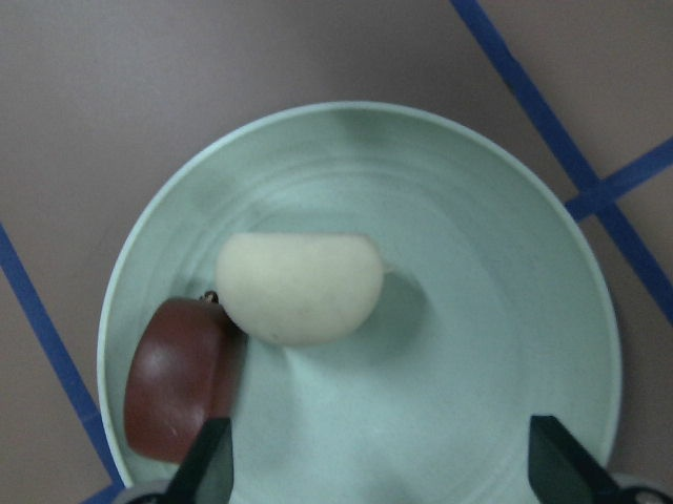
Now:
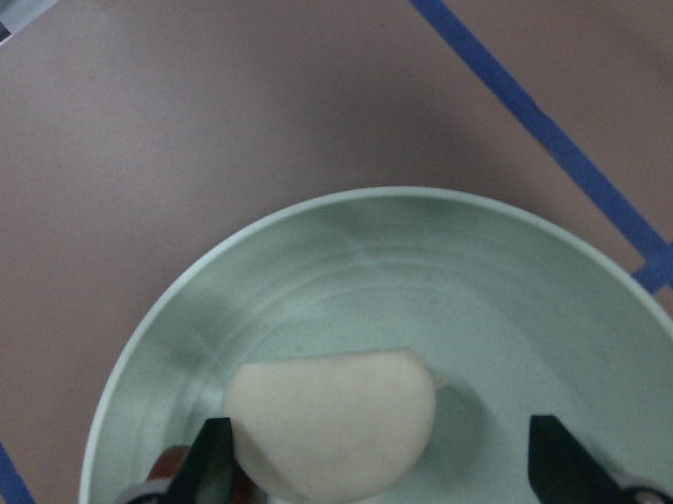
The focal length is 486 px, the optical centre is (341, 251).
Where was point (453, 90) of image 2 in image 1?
[440, 29]
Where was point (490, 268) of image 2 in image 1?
[447, 182]
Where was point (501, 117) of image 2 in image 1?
[477, 57]
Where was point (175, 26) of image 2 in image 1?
out of view
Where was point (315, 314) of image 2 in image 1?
[300, 207]
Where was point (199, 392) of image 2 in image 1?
[199, 259]
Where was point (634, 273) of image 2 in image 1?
[567, 202]
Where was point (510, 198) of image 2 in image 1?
[475, 128]
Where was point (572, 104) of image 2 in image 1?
[540, 52]
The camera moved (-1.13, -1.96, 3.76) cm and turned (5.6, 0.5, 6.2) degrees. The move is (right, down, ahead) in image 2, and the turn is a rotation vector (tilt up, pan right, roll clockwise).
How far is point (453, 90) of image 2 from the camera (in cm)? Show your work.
Same point in image 1: (440, 29)
Lens distortion: small
Without the rotation = (440, 29) rotated by (-5.6, -0.5, -6.2) degrees = (411, 76)
Shift in x = 411 - 453 = -42 px
Pixels from centre = 411 - 341 = 70 px
Depth = (focal length · move right - pixels from centre · move ahead) / shift = (486 · (-1.13) - 70 · 3.76) / (-42) = (-549.18 - 263.2) / (-42) = -812.38 / (-42) = 19.3 cm
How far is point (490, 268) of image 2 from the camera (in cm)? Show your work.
Same point in image 1: (447, 182)
Lens distortion: small
Without the rotation = (447, 182) rotated by (-5.6, -0.5, -6.2) degrees = (436, 219)
Shift in x = 436 - 490 = -54 px
Pixels from centre = 436 - 341 = 95 px
Depth = (focal length · move right - pixels from centre · move ahead) / shift = (486 · (-1.13) - 95 · 3.76) / (-54) = (-549.18 - 357.2) / (-54) = -906.38 / (-54) = 16.8 cm
